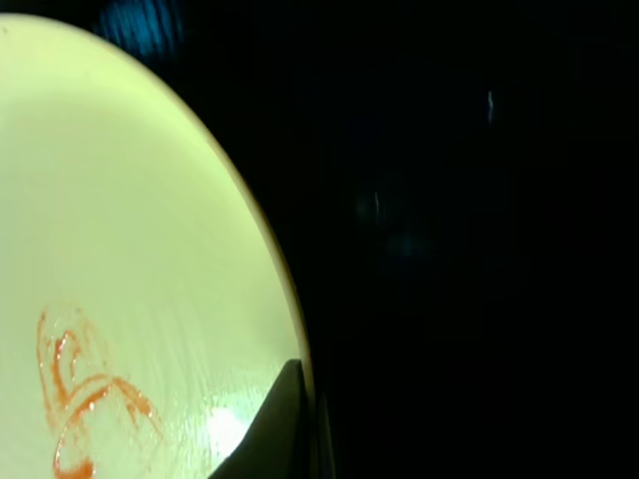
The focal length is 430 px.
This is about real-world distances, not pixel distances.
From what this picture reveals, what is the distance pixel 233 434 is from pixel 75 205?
0.258 feet

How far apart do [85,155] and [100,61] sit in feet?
0.085

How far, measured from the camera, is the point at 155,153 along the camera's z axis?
114mm

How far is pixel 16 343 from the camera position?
13.3cm

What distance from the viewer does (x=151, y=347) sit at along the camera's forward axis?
12.0cm

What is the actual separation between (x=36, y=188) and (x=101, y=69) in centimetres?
4.1

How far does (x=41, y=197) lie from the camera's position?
0.413 feet

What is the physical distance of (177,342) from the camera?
0.384ft

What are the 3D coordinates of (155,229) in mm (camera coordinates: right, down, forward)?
(-45, -3, 116)

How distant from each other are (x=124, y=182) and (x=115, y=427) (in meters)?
0.073

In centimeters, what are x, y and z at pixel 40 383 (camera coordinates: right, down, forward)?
(-8.8, 4.5, 13.2)

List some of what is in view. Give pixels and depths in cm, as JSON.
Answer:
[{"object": "plate", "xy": [48, 240], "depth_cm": 12.7}]

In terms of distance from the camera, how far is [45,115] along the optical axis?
0.122 metres

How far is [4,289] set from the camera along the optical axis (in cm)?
13.2

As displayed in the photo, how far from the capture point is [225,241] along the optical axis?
110 millimetres
